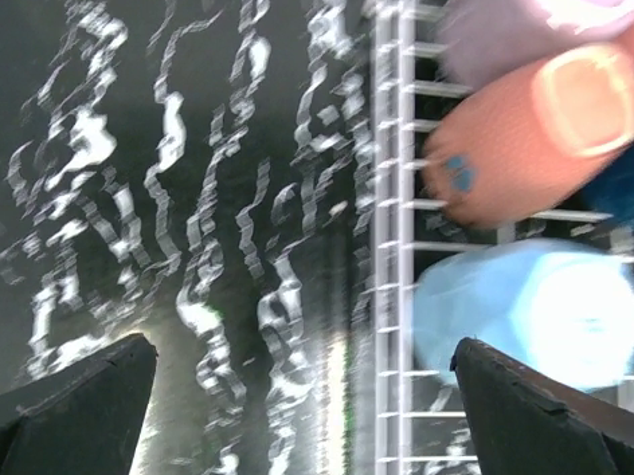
| the light blue mug at 527,314 L/R | right |
